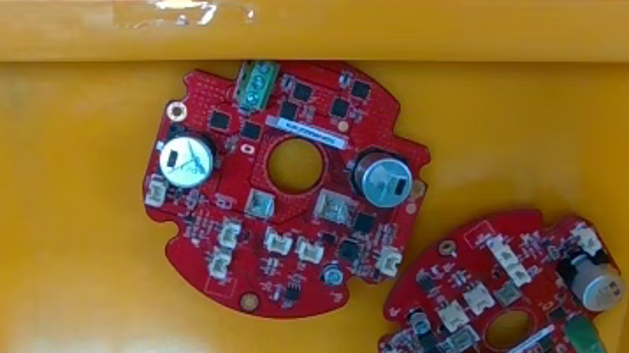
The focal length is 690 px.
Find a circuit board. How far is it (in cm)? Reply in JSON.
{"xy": [454, 299], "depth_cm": 25.0}
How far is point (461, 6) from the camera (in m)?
0.158
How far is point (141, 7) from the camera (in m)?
0.153
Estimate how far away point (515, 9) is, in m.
0.159
